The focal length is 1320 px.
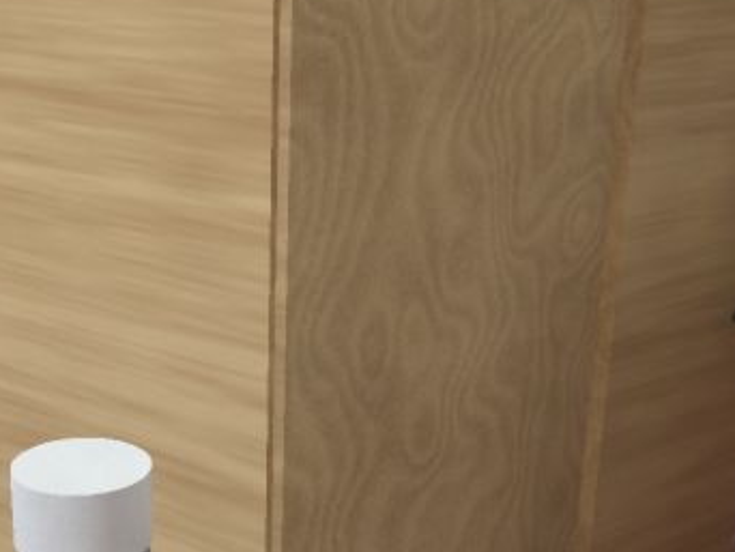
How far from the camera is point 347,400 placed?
0.489 meters

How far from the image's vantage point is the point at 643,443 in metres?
0.715

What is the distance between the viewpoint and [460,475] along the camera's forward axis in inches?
22.87

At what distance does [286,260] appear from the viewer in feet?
1.446

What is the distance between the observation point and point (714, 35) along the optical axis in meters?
0.671

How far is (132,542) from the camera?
271 mm

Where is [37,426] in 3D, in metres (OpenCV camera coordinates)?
(-0.134, 0.061, 0.527)

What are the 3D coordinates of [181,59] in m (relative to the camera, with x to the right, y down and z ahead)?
(-0.063, -0.073, 0.443)

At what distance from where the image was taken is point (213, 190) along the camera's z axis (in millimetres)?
448

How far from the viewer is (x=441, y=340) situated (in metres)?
0.543

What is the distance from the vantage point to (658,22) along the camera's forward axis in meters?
0.639
